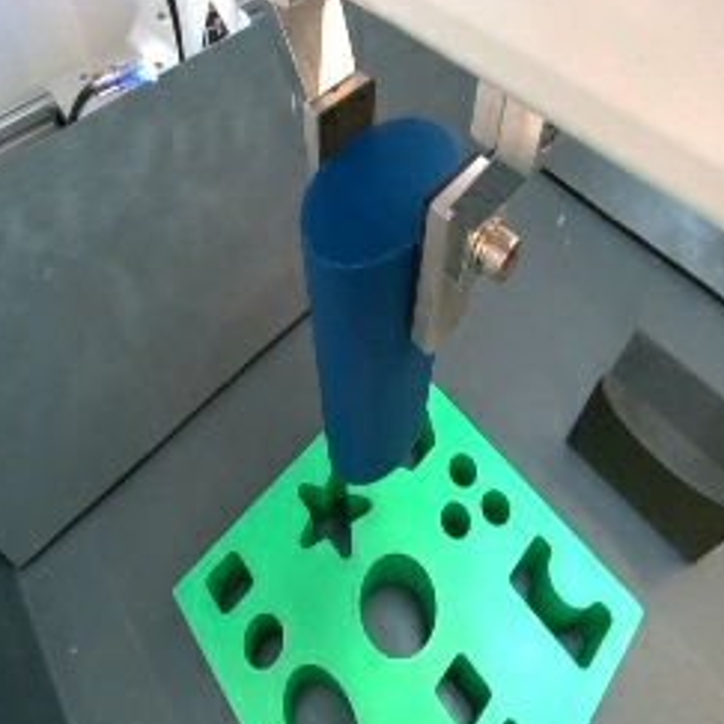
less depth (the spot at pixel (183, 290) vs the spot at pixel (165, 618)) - The spot at pixel (165, 618).
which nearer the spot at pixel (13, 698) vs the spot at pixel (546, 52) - The spot at pixel (546, 52).
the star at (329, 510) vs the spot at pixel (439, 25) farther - The star at (329, 510).
